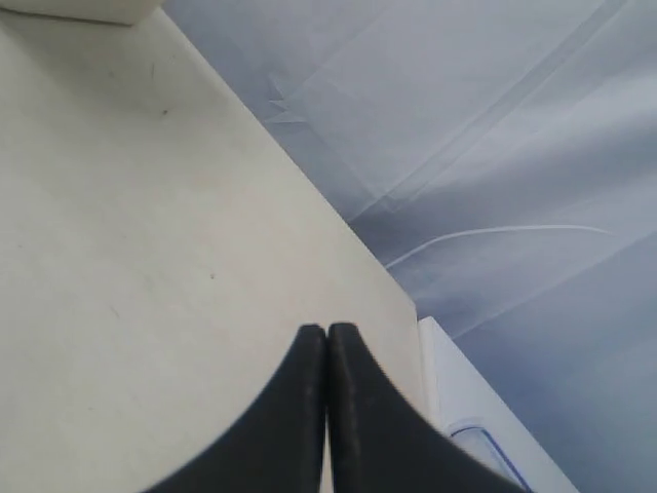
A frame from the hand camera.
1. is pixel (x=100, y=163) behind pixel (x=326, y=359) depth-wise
Yep.
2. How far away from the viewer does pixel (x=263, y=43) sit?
Somewhere near 74.6 centimetres.
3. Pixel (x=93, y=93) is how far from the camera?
Roughly 42.2 centimetres from the viewpoint.
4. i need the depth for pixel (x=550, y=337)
Depth: 89.9 centimetres.
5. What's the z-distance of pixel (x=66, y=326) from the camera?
It's roughly 28.5 centimetres from the lens.
